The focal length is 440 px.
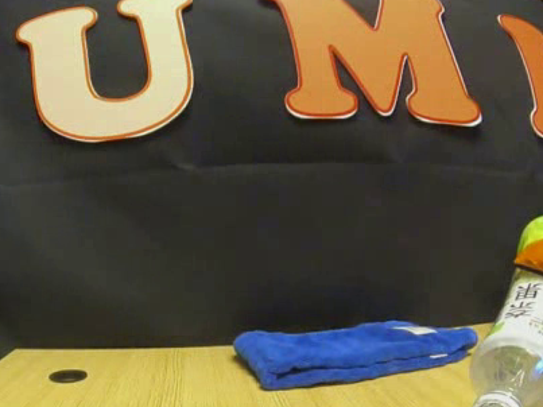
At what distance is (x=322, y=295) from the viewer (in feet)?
2.405

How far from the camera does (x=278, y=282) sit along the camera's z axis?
728mm

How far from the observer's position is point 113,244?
0.702 metres

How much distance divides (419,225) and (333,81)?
0.305 metres

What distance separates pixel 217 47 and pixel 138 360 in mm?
634

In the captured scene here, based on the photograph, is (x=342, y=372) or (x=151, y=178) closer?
(x=342, y=372)

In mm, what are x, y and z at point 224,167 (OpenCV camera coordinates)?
(-77, -67, 727)

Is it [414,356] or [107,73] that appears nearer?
[414,356]

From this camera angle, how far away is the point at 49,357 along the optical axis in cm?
62.7

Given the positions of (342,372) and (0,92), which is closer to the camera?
(342,372)

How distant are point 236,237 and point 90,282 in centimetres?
27.2

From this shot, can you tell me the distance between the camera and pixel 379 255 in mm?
742

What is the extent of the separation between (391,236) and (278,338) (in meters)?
0.280

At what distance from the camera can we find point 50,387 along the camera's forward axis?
0.488 metres

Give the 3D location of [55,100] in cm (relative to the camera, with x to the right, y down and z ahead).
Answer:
(-37.6, -23.4, 71.8)

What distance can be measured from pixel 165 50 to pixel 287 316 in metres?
0.566

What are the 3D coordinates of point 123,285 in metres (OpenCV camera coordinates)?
(-0.255, 0.160, 0.700)

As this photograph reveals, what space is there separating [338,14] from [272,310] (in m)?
0.623

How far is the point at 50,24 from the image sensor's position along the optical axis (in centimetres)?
72.8

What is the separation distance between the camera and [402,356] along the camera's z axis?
0.602m

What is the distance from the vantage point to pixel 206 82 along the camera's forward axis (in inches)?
28.92
